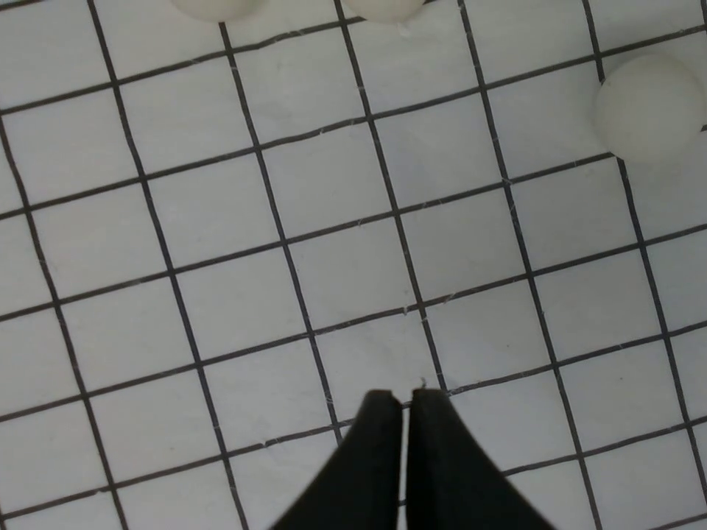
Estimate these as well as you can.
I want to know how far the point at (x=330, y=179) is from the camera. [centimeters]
27.3
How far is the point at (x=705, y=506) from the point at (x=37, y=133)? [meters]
0.317
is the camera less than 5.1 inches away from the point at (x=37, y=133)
No
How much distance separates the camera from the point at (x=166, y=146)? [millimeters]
274
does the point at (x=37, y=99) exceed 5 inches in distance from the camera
Yes
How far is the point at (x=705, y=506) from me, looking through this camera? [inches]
10.8
